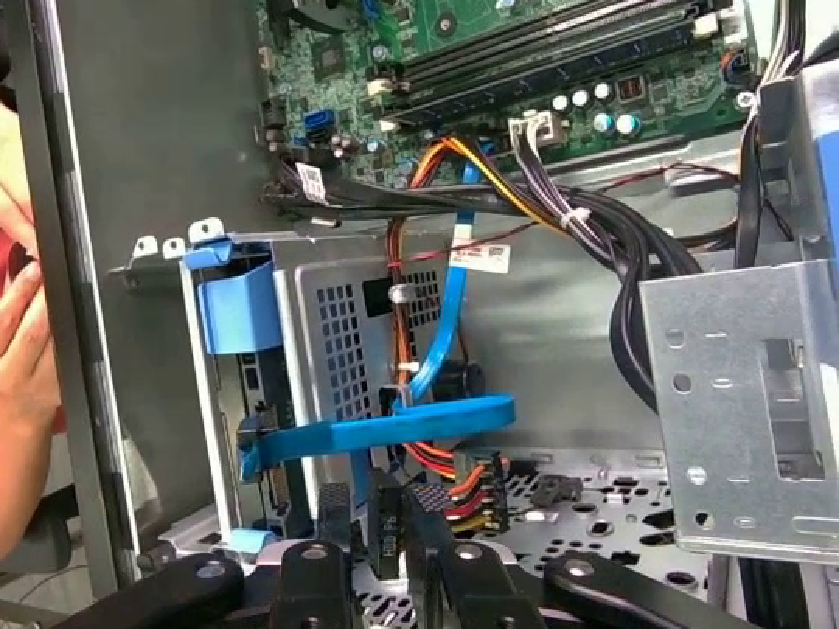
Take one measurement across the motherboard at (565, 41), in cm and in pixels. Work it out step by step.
Real size ≈ 25.3 cm
Edge pixels: (261, 41), (751, 41)
Size in the image = 751 - 261 = 490 px
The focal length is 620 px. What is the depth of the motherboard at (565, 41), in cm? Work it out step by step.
Distance from the camera = focal length * real size / size in the image = 620 * 25.3 / 490 = 32.0 cm
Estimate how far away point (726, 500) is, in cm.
13.0
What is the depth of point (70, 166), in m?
0.24
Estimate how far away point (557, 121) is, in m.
0.27
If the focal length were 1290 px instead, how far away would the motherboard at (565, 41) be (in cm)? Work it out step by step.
Distance from the camera = focal length * real size / size in the image = 1290 * 25.3 / 490 = 66.6 cm
